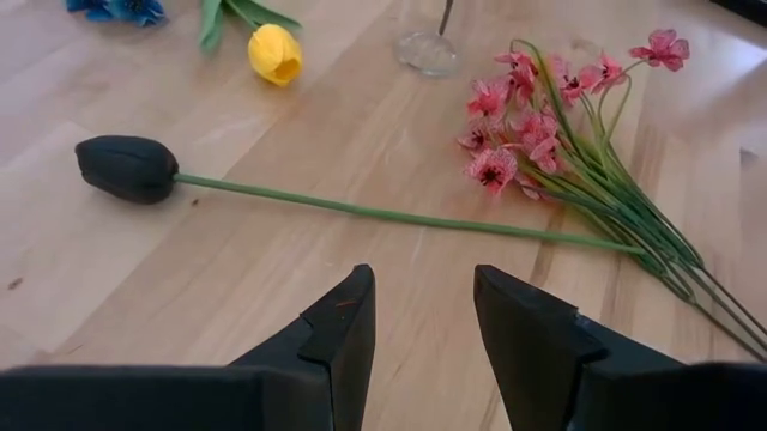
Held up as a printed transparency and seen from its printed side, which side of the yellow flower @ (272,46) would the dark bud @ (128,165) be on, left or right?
left
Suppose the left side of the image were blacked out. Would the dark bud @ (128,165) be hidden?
yes
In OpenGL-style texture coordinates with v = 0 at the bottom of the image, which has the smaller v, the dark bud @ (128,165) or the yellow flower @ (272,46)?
the dark bud
